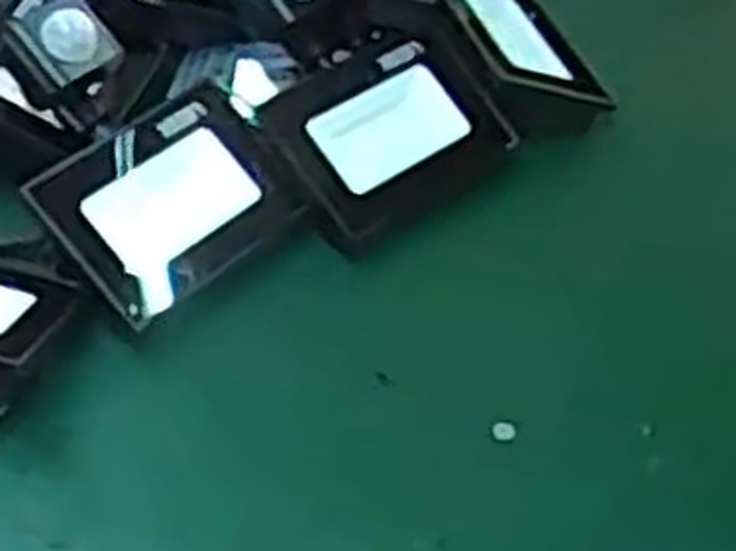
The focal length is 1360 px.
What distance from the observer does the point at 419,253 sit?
23.56 inches

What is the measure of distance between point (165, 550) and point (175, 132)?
0.184m

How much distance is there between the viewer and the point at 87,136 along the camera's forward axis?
565mm

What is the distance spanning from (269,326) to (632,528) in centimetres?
16.5

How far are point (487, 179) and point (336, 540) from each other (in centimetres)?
20.3

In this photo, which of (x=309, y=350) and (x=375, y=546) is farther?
(x=309, y=350)

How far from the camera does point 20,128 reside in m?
0.564

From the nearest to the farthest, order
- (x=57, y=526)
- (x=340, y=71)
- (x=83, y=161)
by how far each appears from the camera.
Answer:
(x=57, y=526), (x=83, y=161), (x=340, y=71)

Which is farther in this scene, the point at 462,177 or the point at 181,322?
the point at 462,177

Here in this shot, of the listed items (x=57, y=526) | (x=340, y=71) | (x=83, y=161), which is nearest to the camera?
(x=57, y=526)

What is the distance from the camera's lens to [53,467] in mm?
497

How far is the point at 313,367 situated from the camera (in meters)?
0.545

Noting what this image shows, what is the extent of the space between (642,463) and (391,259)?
0.448 ft

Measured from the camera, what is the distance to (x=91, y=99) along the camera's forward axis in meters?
0.568

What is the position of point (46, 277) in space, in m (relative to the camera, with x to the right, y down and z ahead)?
(-0.130, 0.001, 0.543)

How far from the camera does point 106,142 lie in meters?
0.557

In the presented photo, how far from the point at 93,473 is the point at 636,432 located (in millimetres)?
209

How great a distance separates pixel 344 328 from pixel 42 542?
0.508 feet

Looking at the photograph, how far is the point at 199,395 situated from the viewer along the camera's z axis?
1.736ft

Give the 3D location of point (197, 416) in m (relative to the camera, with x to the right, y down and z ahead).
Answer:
(-0.066, 0.055, 0.521)

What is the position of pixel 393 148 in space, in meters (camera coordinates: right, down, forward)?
(0.011, -0.057, 0.615)

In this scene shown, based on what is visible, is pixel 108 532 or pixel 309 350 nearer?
pixel 108 532

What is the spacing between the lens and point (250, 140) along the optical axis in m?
0.585
